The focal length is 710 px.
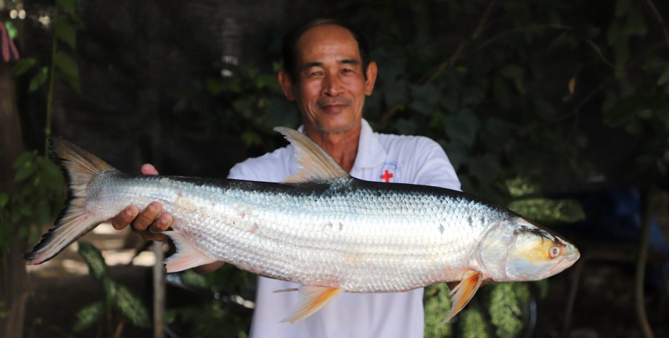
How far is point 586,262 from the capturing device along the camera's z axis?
600 centimetres

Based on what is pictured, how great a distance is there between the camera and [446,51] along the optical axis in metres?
4.53

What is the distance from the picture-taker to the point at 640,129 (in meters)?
4.39

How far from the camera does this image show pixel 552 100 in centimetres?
492

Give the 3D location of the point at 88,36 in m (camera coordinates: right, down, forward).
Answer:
(-1.27, -0.68, 3.65)

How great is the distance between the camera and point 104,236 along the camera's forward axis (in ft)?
12.8

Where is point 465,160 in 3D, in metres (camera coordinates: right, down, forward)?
(0.77, -0.05, 4.15)

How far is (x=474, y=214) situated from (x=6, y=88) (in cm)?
246

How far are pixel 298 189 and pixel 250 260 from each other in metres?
0.27

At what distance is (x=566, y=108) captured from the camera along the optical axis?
4934 millimetres

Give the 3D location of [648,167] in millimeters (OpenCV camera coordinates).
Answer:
(2113, -10, 4781)

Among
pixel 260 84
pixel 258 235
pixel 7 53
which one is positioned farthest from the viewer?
pixel 260 84

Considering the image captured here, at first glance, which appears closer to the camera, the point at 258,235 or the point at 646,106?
the point at 258,235

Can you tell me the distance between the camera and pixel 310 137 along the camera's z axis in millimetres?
3023

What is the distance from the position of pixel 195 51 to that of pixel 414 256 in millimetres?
2284

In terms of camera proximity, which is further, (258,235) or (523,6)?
(523,6)

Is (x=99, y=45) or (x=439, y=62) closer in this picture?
(x=99, y=45)

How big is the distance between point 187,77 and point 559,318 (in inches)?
151

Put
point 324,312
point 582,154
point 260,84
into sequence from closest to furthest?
point 324,312, point 260,84, point 582,154

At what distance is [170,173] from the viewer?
396 cm

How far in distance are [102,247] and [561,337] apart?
343cm

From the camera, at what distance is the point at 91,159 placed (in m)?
2.32

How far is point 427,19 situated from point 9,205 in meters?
2.67
